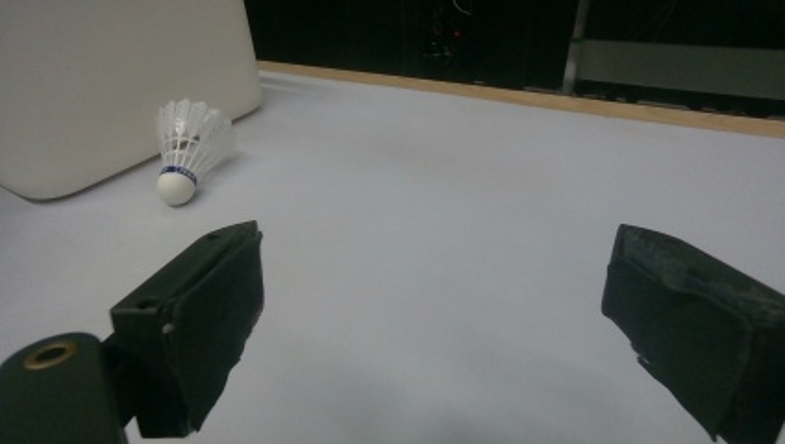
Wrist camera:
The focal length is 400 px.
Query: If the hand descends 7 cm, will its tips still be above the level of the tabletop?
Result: Yes
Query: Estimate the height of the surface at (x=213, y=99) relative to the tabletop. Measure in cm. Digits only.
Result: 3.3
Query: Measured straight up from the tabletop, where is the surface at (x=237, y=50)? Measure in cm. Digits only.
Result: 6.8
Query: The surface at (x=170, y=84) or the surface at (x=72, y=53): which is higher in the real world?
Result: surface at (x=72, y=53)
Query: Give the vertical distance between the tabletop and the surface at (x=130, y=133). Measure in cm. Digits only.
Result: 3.4
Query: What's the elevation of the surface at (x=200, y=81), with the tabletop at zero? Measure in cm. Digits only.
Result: 5.3
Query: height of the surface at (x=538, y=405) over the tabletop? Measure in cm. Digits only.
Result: 0.0
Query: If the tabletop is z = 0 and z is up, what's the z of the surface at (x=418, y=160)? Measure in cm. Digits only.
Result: 0.0
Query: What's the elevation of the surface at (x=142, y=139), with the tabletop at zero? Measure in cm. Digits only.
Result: 2.5
